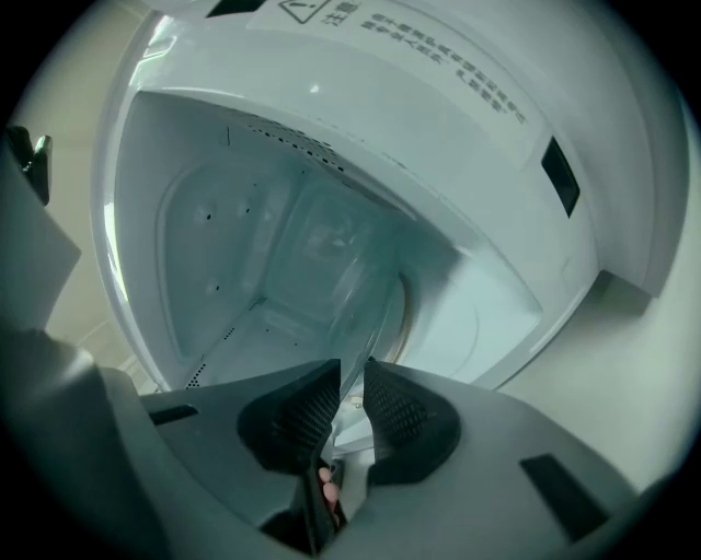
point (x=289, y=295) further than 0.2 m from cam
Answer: yes
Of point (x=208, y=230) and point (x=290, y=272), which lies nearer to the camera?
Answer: In the comparison between point (x=208, y=230) and point (x=290, y=272), the closer to the camera is point (x=208, y=230).
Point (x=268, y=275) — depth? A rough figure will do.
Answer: In camera coordinates, point (x=268, y=275) has a depth of 0.31 m.
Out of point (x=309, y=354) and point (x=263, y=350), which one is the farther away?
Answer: Seen from the camera, of point (x=309, y=354) and point (x=263, y=350) the further one is point (x=309, y=354).
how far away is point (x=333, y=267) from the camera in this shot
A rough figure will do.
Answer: Point (x=333, y=267) is at a depth of 0.30 m.
